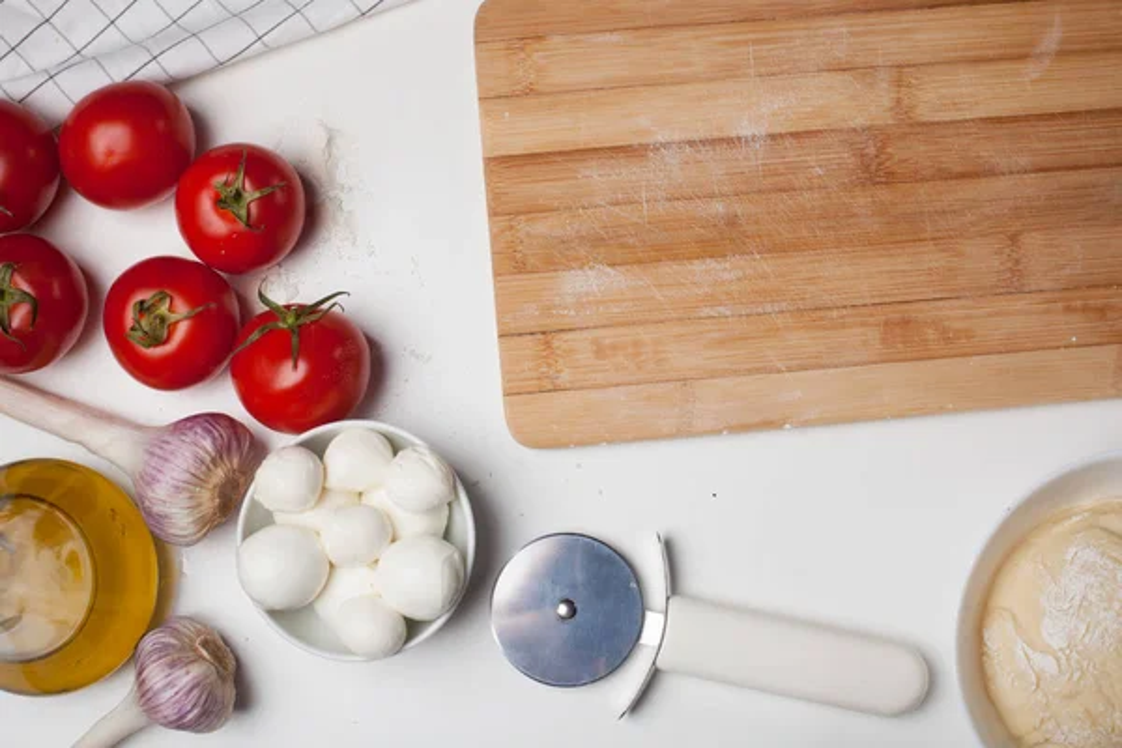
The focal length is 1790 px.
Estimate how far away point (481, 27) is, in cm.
82.6
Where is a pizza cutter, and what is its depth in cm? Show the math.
Pixel: (679, 634)
Edges: (492, 593), (926, 687)
Apparent span = sqrt((926 - 492)^2 + (687 - 593)^2) = 444 px
True span: about 20.2 cm
Distance from the camera = focal length * true span / apparent span = 1790 * 20.2 / 444 = 81.4 cm
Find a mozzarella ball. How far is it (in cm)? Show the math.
Pixel: (283, 567)
Edges: (238, 565), (330, 569)
Apparent span = sqrt((330 - 238)^2 + (569 - 565)^2) = 92 px
True span: about 3.9 cm
Distance from the camera = focal length * true span / apparent span = 1790 * 3.9 / 92 = 75.9 cm
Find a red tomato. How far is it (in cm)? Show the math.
Pixel: (300, 365)
Edges: (234, 382), (369, 346)
Apparent span = sqrt((369 - 234)^2 + (382 - 346)^2) = 140 px
True span: about 6.2 cm
Distance from the camera = focal length * true span / apparent span = 1790 * 6.2 / 140 = 79.3 cm
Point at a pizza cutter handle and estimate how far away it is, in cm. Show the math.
Pixel: (791, 659)
Edges: (666, 631), (926, 687)
Apparent span = sqrt((926 - 666)^2 + (687 - 631)^2) = 266 px
True span: about 12.0 cm
Distance from the camera = focal length * true span / apparent span = 1790 * 12.0 / 266 = 80.8 cm
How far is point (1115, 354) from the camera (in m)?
0.837
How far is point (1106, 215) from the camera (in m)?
0.836
